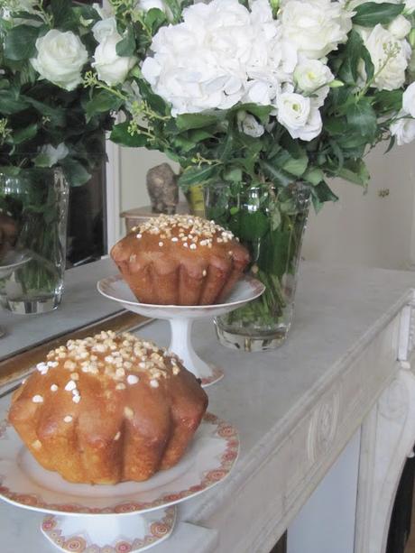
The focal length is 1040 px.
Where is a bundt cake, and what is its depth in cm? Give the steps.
Location: (108, 410)
Edge pixels: (9, 417), (206, 402)
Span in the image = √((206 − 9)² + (417 − 402)²) = 198 px
Actual span ≈ 20.0 cm
Depth = focal length × actual span / span in the image = 1040 × 20.0 / 198 = 105.1 cm
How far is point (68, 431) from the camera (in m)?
1.033
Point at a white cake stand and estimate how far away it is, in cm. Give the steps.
Location: (183, 318)
Edge pixels: (98, 290), (257, 297)
Span in the image = √((257 − 98)² + (297 − 290)²) = 159 px
Actual span ≈ 22.4 cm
Depth = focal length × actual span / span in the image = 1040 × 22.4 / 159 = 146.5 cm
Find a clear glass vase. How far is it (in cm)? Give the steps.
Location: (268, 256)
Edge pixels: (261, 350), (264, 184)
Span in the image = √((264 − 261)² + (350 − 184)²) = 166 px
Actual span ≈ 24.9 cm
Depth = focal length × actual span / span in the image = 1040 × 24.9 / 166 = 156.0 cm
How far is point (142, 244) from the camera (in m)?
1.409
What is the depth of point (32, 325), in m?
1.692
